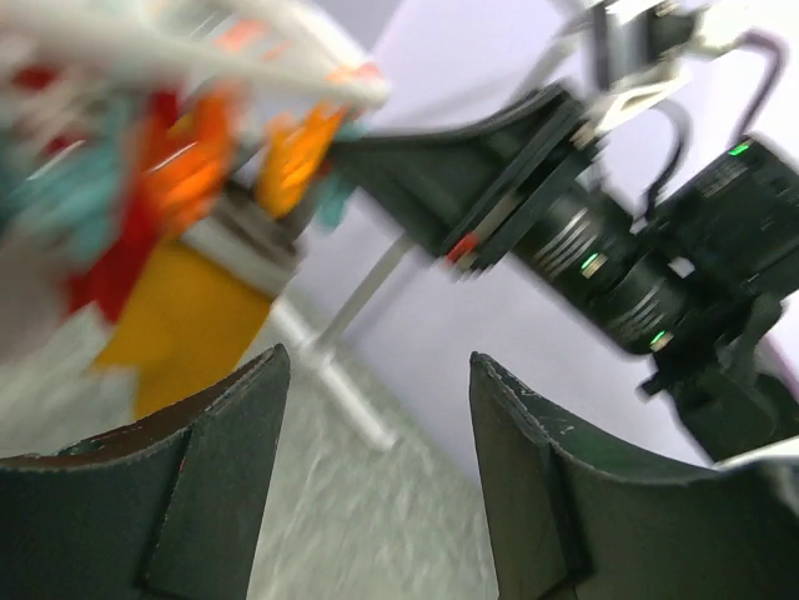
Input: How far are the fingers' ends from the orange clip seen at column 297, row 144? Report lengths in cm. Just the number.
Output: 12.1
